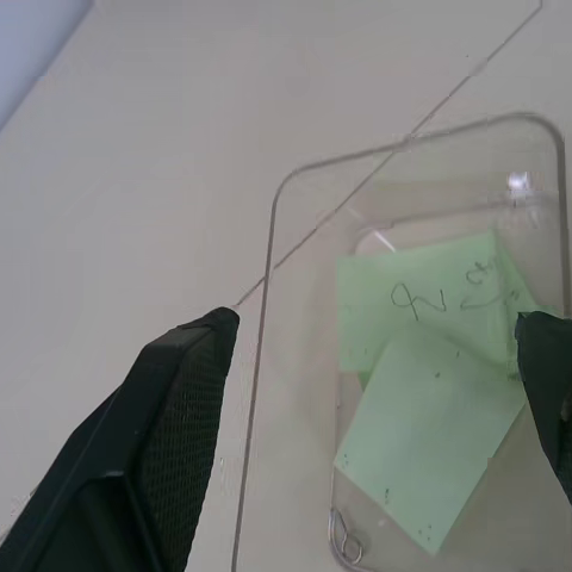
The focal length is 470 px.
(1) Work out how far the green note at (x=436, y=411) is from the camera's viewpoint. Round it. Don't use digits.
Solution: six inches
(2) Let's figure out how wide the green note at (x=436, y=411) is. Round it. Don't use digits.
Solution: two inches
